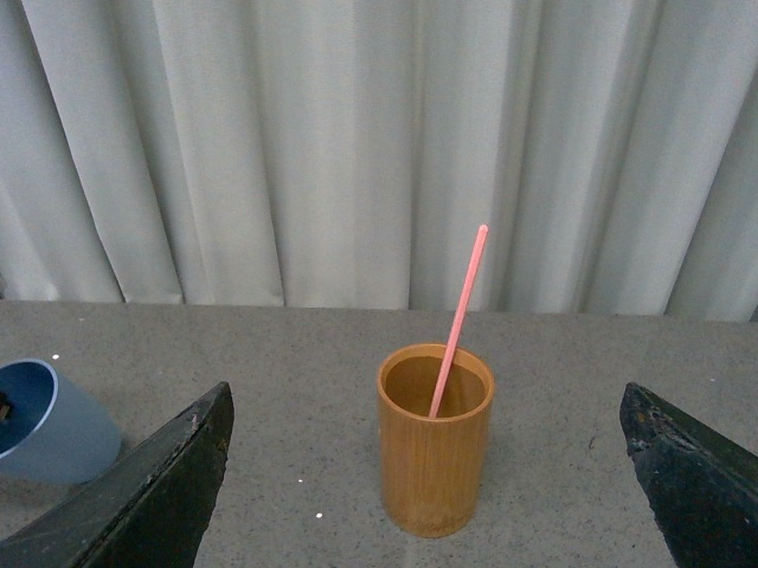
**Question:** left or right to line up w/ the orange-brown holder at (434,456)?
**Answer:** right

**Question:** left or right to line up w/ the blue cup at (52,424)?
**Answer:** left

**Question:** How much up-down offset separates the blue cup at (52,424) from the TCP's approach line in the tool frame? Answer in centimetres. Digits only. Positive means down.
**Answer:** 18.3

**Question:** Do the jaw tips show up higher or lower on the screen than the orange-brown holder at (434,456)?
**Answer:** higher

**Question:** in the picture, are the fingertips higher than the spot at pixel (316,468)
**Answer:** yes

